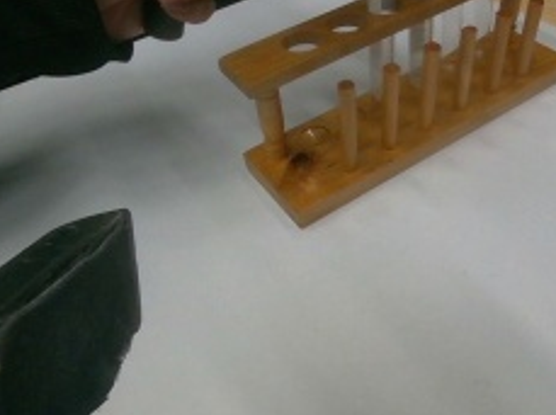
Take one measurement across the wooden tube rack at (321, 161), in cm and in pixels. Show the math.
Real size ≈ 19.3 cm
Edges: (265, 140), (538, 25)
Size in pixels = √((538 − 265)² + (140 − 25)²) = 296 px
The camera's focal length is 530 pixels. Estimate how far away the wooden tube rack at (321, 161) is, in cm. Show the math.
Depth = focal length × real size ÷ size in pixels = 530 × 19.3 ÷ 296 = 34.6 cm
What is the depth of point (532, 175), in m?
0.327
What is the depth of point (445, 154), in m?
0.347
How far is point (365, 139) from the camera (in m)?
0.337
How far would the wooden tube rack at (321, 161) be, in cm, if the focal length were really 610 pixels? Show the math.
Depth = focal length × real size ÷ size in pixels = 610 × 19.3 ÷ 296 = 39.8 cm
